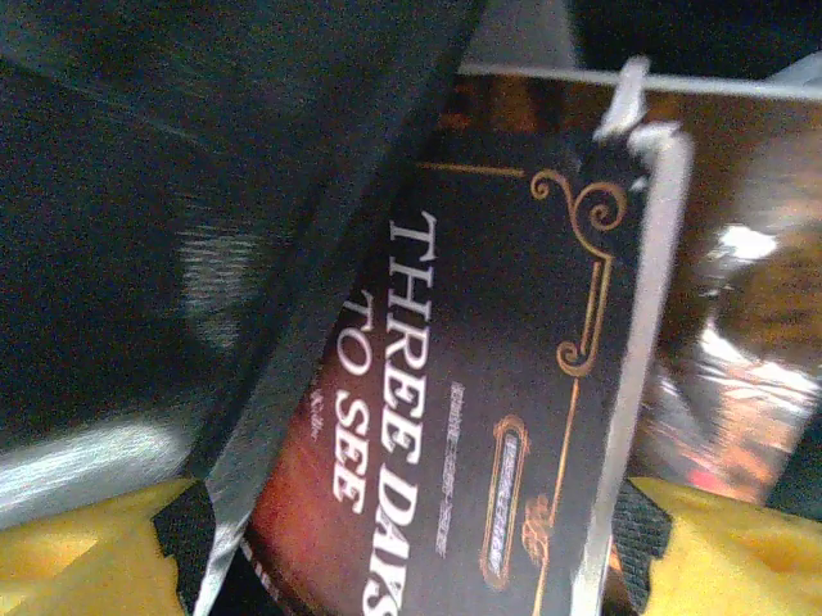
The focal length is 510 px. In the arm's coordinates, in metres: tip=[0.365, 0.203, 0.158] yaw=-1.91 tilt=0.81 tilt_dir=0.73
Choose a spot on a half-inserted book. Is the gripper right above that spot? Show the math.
Half-inserted book: pixel (474, 386)
Spot straight below the gripper: (503, 457)
Gap right in the picture: about -0.008 m
Gap up in the picture: about 0.015 m
Picture right, in the arm's axes = (cos(yaw), sin(yaw)) = (cos(-1.91), sin(-1.91)) = (-0.333, -0.943)
Picture up, in the arm's axes = (-sin(yaw), cos(yaw)) = (0.943, -0.333)
Move = gap right * picture right + gap up * picture up = -0.008 * (-0.333, -0.943) + 0.015 * (0.943, -0.333) = (0.017, 0.003) m
New position = tip + move = (0.365, 0.203) + (0.017, 0.003) = (0.382, 0.206) m
Distance to move = sqrt(0.017^2 + 0.003^2) = 0.017 m
Lined up (within 0.02 m)? 0.017 < 0.02, so yes
